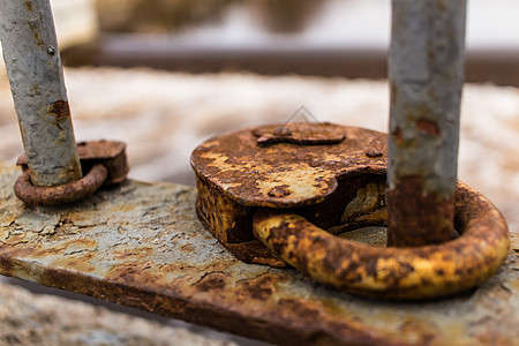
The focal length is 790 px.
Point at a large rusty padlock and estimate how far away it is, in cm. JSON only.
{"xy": [328, 202], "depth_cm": 23.0}
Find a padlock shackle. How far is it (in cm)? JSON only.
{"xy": [395, 261], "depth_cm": 19.5}
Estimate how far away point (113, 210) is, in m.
0.27
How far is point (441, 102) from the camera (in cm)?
19.3
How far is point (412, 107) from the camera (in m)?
0.20
